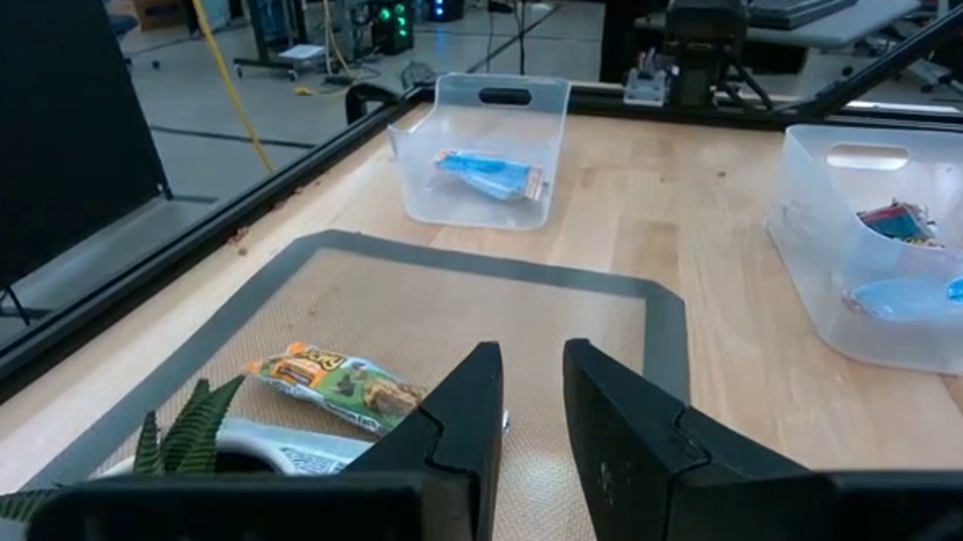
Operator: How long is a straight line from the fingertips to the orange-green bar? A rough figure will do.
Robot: approx 18 cm
